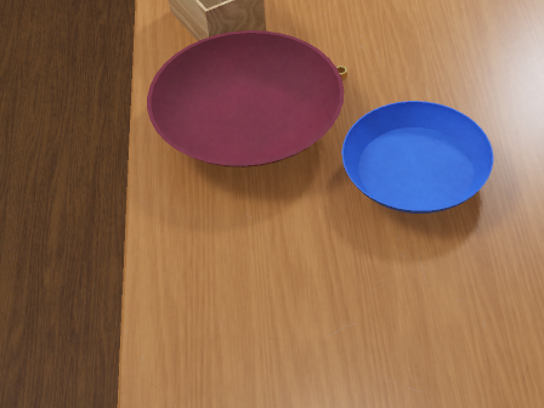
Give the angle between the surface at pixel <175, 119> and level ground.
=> 36°
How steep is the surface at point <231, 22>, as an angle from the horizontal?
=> 90°
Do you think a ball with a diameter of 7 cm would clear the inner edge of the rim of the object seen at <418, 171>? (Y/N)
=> Y
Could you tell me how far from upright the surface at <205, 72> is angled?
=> 54°
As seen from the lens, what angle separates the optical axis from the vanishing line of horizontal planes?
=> 49°
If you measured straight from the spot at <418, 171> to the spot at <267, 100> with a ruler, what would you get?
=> 13 cm
